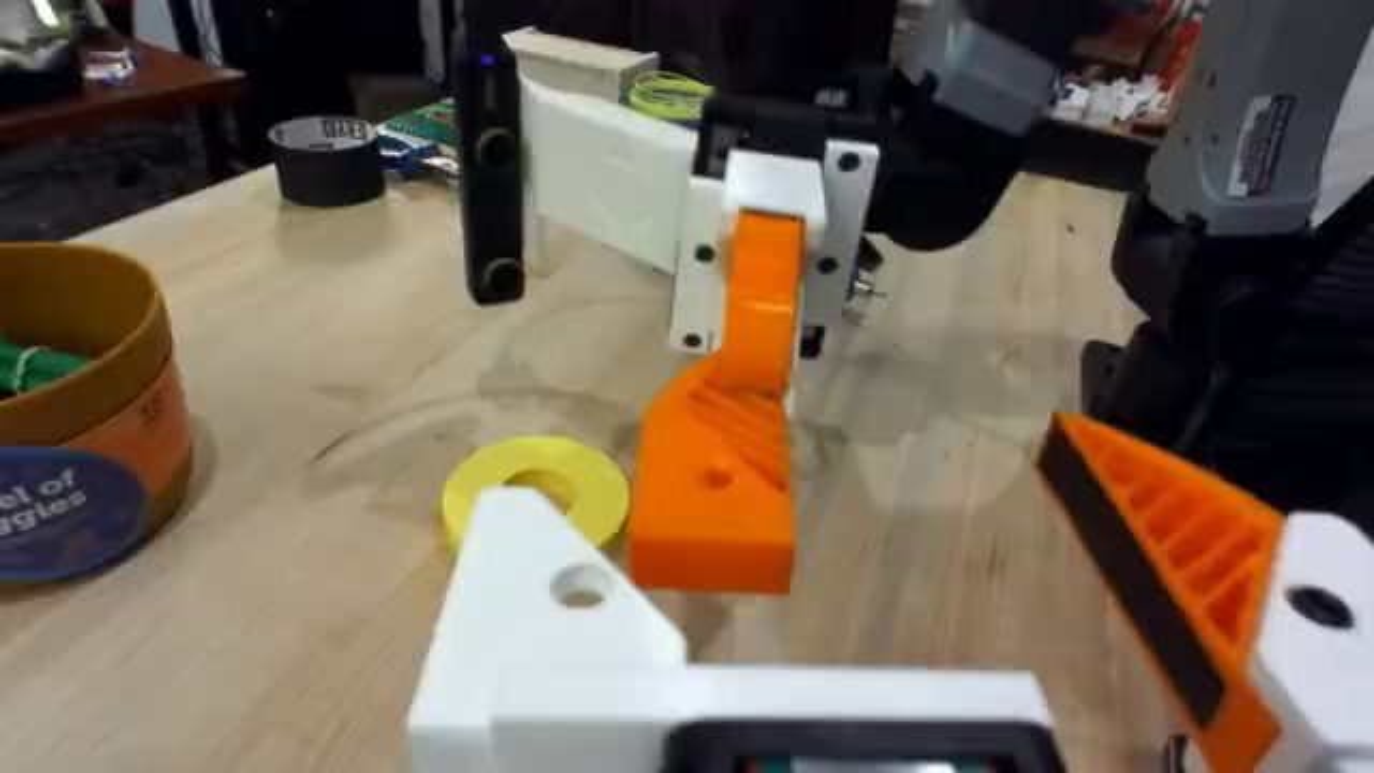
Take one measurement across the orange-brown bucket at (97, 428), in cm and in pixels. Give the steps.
Real size: about 14.5 cm
Edges: (96, 250), (96, 567)
Size in the image = 567 - 250 = 317 px
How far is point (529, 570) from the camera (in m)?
0.135
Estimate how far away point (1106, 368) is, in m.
0.537
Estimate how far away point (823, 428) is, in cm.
46.9
